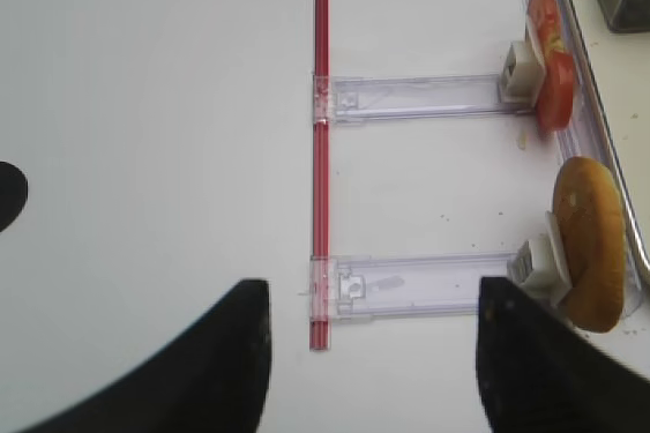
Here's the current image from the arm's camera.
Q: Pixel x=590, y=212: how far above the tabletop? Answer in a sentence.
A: Measured up from the tabletop, pixel x=590, y=212 is at 8.6 cm.
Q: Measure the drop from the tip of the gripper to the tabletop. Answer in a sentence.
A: The fingertips are 20.7 cm off the tabletop.
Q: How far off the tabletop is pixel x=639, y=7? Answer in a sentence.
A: Relative to the tabletop, the height of pixel x=639, y=7 is 2.8 cm.
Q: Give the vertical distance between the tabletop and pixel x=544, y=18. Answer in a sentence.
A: Relative to the tabletop, the height of pixel x=544, y=18 is 6.1 cm.
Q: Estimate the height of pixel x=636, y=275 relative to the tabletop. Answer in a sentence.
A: Measured up from the tabletop, pixel x=636, y=275 is at 1.5 cm.
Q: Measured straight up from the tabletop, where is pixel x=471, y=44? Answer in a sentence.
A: Measured up from the tabletop, pixel x=471, y=44 is at 0.0 cm.
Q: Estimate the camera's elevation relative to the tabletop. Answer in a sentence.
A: The lens's height over the tabletop is 32.7 cm.
